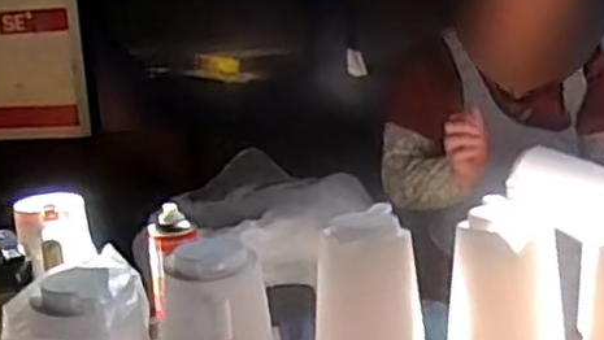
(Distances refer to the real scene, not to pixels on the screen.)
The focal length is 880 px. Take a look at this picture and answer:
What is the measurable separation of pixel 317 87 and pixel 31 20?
91.8cm

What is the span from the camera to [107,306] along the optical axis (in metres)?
0.73

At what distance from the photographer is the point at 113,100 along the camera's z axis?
2.35 m

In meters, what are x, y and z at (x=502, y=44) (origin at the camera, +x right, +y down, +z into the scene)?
(0.350, -0.219, 1.596)

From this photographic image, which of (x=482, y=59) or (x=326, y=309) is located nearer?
(x=326, y=309)

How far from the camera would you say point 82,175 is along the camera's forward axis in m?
2.32

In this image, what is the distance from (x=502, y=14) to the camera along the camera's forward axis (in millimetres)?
1583

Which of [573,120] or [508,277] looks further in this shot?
[573,120]

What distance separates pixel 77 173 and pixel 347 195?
41.89 inches

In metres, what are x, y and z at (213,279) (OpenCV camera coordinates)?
(-0.082, 0.101, 0.808)

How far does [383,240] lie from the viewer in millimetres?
900

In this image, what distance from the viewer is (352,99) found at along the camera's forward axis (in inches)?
108.63

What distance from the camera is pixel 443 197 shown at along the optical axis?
156.5 centimetres

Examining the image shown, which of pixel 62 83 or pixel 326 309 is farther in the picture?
pixel 62 83

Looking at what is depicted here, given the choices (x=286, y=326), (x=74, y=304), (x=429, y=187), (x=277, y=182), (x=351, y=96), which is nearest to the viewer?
(x=74, y=304)

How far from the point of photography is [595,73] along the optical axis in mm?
1609

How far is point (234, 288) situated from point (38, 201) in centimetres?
42.3

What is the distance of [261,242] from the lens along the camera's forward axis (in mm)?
1374

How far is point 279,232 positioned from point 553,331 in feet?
1.69

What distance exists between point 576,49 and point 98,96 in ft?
4.09

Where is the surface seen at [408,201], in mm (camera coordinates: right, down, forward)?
(192, 59, 1621)

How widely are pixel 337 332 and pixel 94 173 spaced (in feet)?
5.04

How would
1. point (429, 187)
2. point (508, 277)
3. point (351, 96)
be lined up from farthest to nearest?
point (351, 96)
point (429, 187)
point (508, 277)
